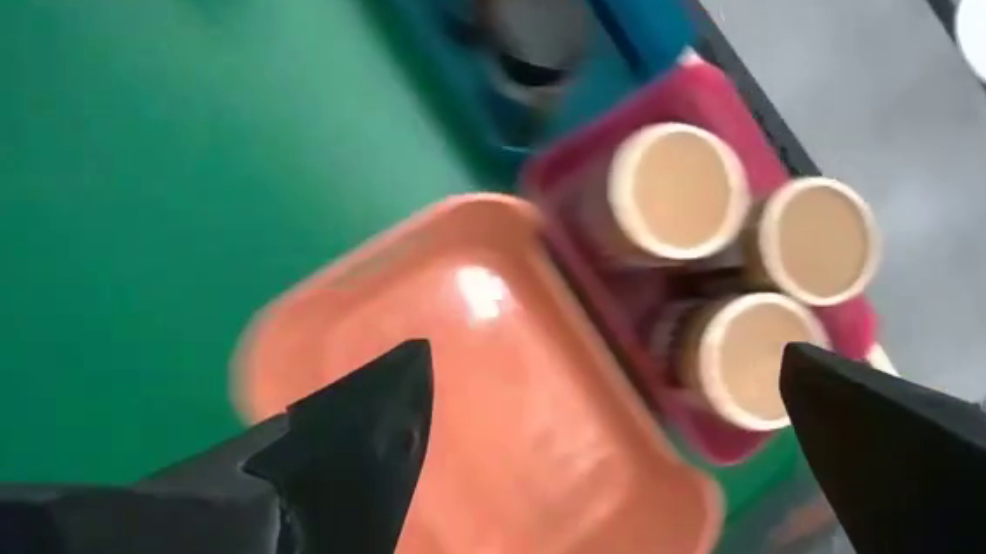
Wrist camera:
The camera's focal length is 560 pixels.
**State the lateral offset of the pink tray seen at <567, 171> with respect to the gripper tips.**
Left by 0.3 inches.

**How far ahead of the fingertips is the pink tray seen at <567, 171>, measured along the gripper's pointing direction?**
7.3 inches.

